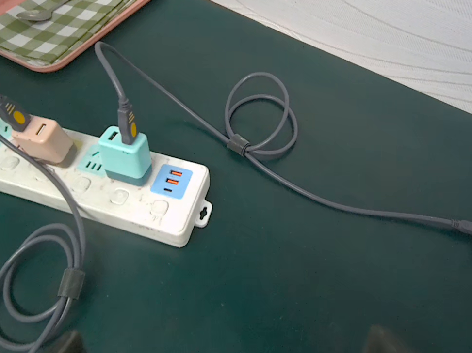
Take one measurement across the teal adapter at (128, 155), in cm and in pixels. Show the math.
Real span ≈ 4.8 cm
Opposite edges: (100, 148), (151, 162)
Span in pixels = √((151 - 100)² + (162 - 148)²) = 53 px
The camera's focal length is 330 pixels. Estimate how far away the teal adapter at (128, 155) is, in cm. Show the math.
Distance from the camera = focal length · real span / span in pixels = 330 · 4.8 / 53 = 29.9 cm
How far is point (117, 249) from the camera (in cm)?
32.1
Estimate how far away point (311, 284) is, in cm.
30.4
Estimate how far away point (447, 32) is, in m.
0.436
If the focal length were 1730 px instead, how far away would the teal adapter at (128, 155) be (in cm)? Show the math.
Distance from the camera = focal length · real span / span in pixels = 1730 · 4.8 / 53 = 156.7 cm
